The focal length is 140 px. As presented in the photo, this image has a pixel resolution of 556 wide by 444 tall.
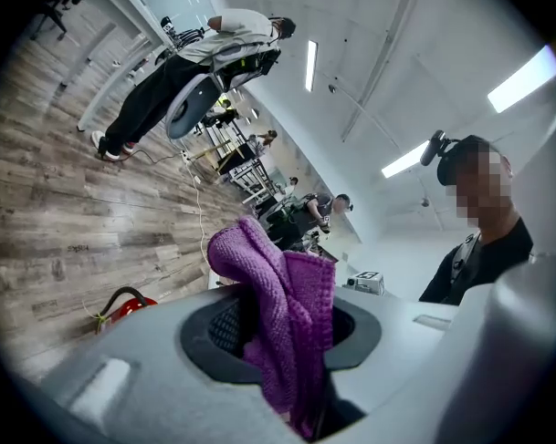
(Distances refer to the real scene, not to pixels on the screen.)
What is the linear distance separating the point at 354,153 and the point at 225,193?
334.2 centimetres

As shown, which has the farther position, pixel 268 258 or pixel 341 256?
pixel 341 256

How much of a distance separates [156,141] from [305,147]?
3.311m

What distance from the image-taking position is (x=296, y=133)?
134.88 inches

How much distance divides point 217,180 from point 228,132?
40.36 inches

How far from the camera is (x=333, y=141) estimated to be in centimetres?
333.6

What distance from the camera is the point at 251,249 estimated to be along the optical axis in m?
0.082

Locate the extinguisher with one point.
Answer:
[130, 304]

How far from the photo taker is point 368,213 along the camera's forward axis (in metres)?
3.225

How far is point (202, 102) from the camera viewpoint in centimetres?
62.7

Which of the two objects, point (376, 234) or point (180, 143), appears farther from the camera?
point (376, 234)

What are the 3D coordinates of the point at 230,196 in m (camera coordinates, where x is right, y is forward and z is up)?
(-0.959, 2.680, 0.512)

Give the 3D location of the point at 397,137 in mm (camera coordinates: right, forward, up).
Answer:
(2183, 1779, 1510)

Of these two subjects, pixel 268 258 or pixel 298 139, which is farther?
pixel 298 139

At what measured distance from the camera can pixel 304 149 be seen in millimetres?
3387

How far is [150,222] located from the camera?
70.8 centimetres

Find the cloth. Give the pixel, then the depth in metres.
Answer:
[288,322], 0.070 metres

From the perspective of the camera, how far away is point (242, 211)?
2.898 meters

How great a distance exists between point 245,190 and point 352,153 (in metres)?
3.382
